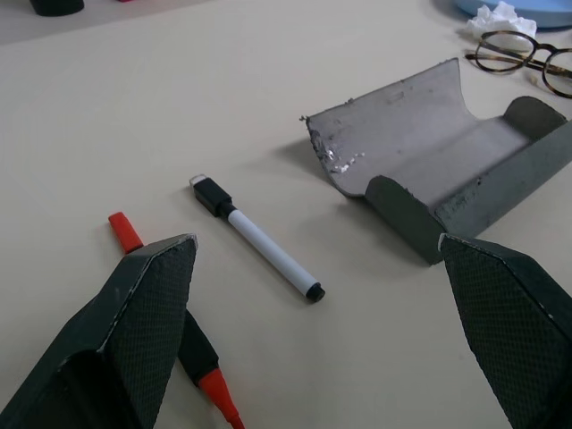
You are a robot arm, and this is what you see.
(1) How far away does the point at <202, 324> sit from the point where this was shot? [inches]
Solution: 6.5 inches
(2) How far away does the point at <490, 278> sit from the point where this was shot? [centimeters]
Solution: 7.8 centimeters
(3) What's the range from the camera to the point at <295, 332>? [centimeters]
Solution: 16.2 centimeters
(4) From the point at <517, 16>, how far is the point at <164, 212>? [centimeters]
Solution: 43.6 centimeters
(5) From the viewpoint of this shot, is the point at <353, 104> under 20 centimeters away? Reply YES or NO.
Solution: NO
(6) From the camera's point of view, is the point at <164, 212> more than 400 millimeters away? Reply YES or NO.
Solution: NO
